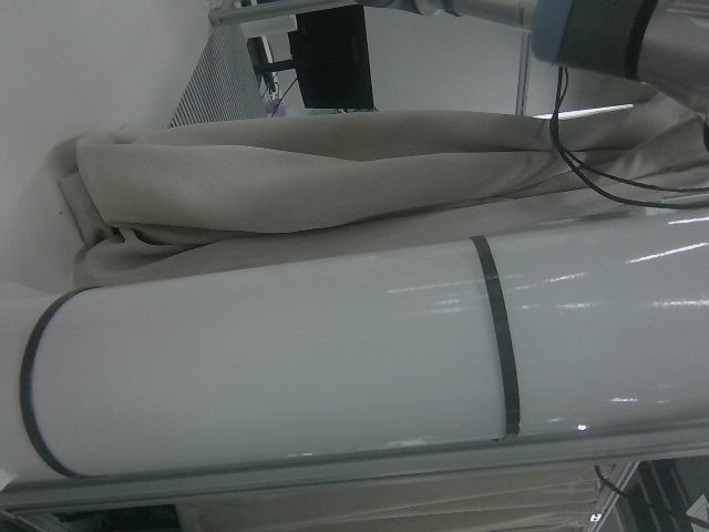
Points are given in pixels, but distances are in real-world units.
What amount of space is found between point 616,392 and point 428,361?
3.87 inches

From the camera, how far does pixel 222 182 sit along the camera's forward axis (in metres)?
0.621

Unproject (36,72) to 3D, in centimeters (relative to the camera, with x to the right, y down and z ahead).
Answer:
(-39.0, -23.2, 61.8)

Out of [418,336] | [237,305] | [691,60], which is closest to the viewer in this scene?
[418,336]

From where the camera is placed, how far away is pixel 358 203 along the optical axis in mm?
644

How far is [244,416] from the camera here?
0.278 metres

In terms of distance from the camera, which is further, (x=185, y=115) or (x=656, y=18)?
(x=185, y=115)

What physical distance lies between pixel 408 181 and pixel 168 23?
0.711 m

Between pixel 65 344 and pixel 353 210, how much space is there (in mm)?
406

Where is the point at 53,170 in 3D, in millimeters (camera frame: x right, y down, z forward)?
(-374, -115, 630)

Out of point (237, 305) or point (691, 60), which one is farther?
point (691, 60)

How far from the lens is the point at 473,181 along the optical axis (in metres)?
0.673

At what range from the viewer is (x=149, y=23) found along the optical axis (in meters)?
0.955

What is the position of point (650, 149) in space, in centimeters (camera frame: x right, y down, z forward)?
(37.4, -14.6, 65.1)

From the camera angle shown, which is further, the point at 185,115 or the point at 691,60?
the point at 185,115

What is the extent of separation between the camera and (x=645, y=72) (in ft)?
1.858

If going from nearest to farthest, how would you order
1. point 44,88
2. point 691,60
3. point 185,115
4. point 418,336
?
1. point 418,336
2. point 691,60
3. point 44,88
4. point 185,115

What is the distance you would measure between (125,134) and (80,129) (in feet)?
0.202

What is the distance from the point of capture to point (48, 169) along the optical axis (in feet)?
2.038

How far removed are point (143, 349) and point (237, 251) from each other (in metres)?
0.382

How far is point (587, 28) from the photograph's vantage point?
577 millimetres

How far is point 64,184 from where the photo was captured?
636mm

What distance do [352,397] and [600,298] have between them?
137mm
